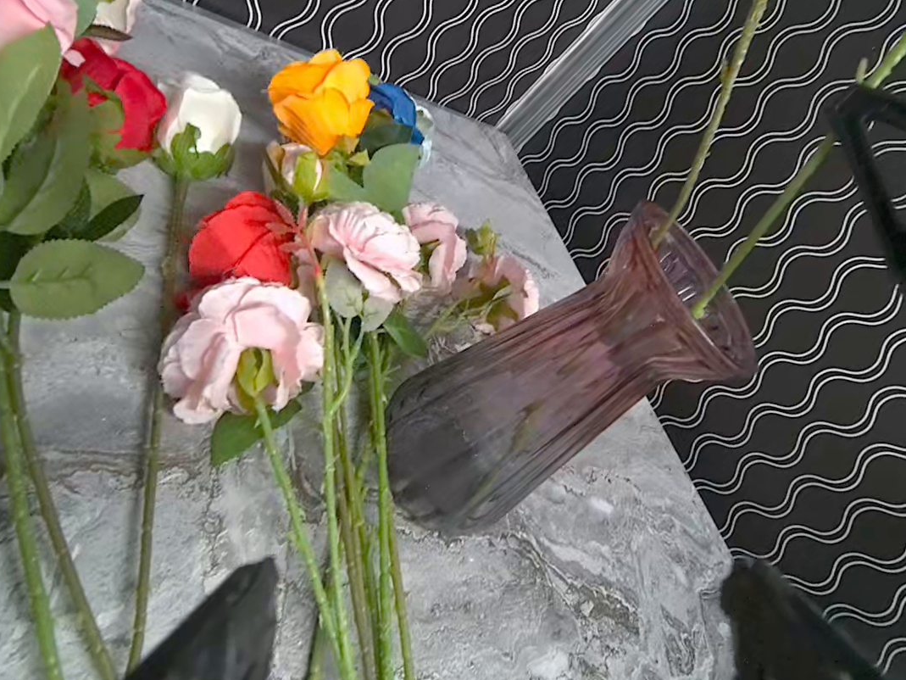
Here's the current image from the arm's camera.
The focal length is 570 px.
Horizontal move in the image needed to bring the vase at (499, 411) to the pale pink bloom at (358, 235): left.
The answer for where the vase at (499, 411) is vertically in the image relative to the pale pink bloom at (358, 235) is down.
